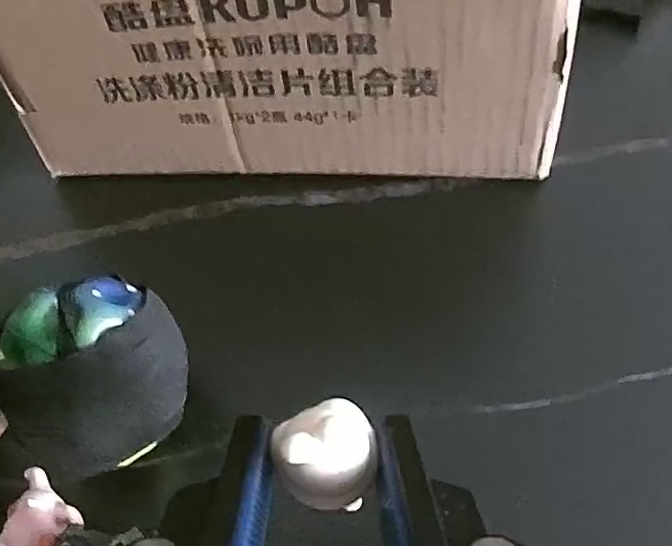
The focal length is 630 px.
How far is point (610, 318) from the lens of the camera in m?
0.21

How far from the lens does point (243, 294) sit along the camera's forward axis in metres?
0.24

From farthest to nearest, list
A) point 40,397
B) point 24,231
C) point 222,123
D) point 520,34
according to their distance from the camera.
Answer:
point 24,231
point 222,123
point 520,34
point 40,397

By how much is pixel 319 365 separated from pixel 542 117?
123 mm

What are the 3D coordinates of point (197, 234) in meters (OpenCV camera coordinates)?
(-0.057, -0.016, 0.257)

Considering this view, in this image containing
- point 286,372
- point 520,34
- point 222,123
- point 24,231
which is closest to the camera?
point 520,34

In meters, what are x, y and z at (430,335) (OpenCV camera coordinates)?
(0.033, 0.022, 0.218)

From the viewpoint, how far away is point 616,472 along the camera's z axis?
17.9cm

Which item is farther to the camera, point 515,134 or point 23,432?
point 515,134

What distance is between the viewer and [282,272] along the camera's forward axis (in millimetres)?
240

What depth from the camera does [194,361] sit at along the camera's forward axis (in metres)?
0.22

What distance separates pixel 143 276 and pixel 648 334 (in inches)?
7.71

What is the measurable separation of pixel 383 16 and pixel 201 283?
4.75 inches

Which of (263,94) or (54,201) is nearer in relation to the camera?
(263,94)

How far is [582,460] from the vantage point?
18.3cm

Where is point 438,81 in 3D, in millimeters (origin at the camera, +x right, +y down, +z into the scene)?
(37, -68, 216)

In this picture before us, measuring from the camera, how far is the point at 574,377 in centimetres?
20.1

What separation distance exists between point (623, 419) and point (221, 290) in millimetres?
153

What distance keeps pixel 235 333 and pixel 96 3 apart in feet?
0.43

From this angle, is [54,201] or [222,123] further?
[54,201]

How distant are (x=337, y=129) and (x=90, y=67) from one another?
0.10 metres

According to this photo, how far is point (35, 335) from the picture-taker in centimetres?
16.2

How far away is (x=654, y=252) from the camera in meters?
0.23
